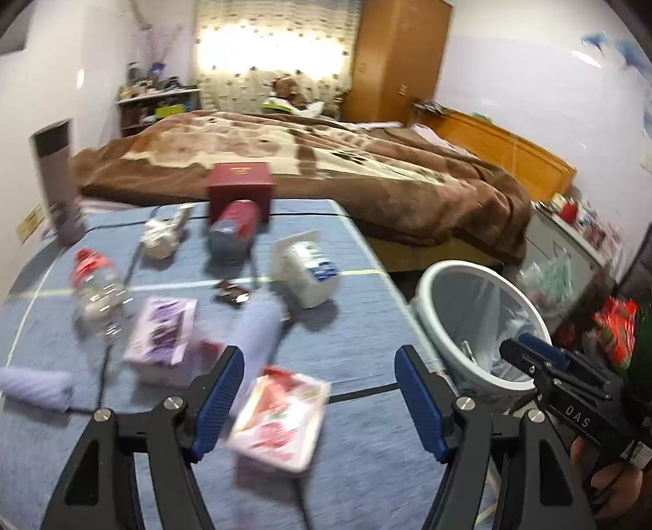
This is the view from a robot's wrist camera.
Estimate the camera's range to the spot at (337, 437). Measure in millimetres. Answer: 172 millimetres
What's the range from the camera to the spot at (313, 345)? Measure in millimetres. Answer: 237 millimetres
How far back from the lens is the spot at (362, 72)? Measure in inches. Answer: 75.2 inches
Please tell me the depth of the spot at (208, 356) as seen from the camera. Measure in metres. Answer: 0.199 metres
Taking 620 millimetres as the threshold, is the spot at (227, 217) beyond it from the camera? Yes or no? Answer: no
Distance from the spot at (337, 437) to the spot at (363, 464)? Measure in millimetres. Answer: 30 millimetres
